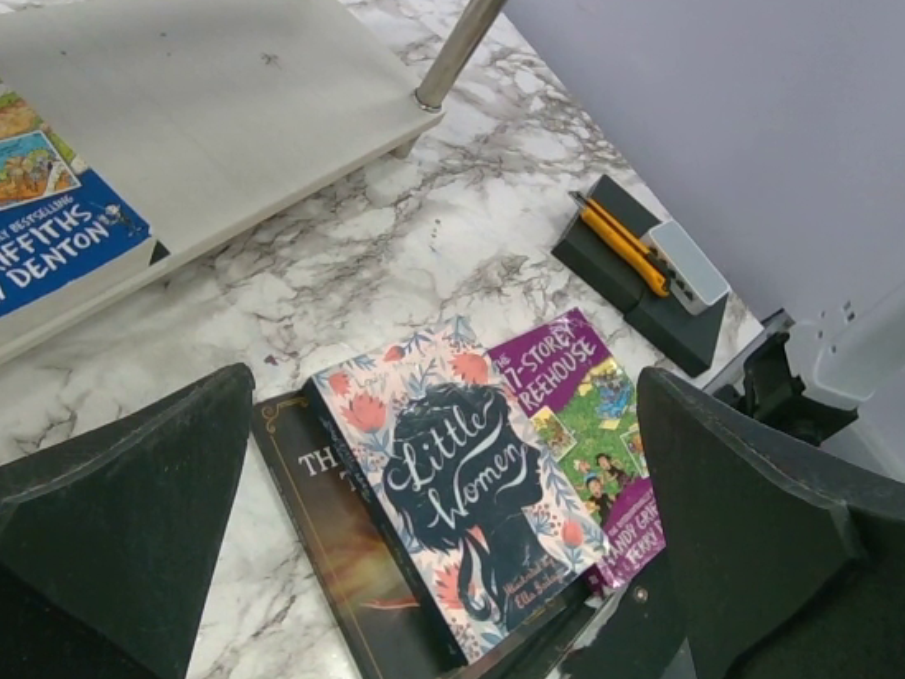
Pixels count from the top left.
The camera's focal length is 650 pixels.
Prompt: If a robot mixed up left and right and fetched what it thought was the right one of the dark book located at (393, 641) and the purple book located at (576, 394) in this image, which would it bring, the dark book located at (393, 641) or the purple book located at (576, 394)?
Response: the dark book

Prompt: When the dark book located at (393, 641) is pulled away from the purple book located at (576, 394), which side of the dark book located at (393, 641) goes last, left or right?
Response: right

